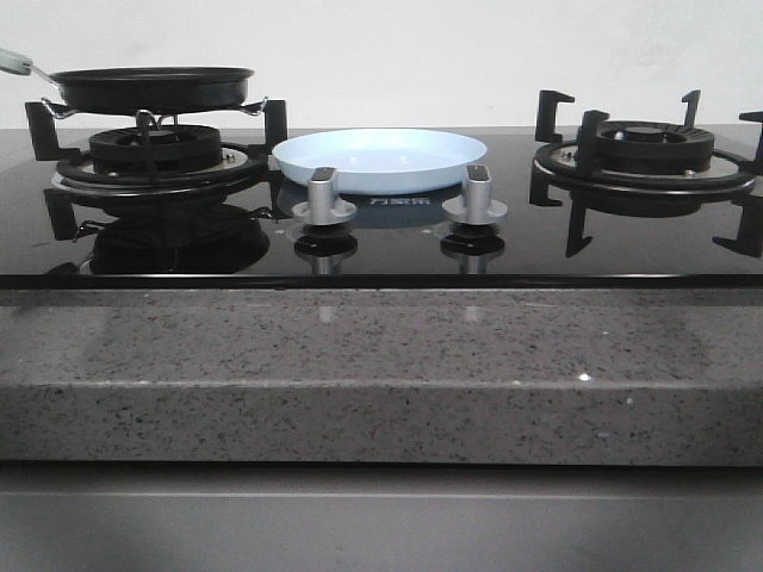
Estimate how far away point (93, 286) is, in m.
0.317
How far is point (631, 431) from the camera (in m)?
0.240
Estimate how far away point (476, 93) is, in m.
0.768
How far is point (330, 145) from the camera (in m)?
0.580
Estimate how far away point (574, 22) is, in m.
0.738
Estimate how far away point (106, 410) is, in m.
0.241
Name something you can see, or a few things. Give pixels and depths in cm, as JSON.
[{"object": "black glass gas cooktop", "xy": [275, 229], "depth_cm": 84.3}]
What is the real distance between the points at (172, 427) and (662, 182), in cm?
38.5
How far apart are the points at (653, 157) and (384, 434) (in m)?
0.353
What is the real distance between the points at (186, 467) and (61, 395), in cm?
7.5
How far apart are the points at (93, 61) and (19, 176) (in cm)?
20.2
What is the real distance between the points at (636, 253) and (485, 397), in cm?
70.1
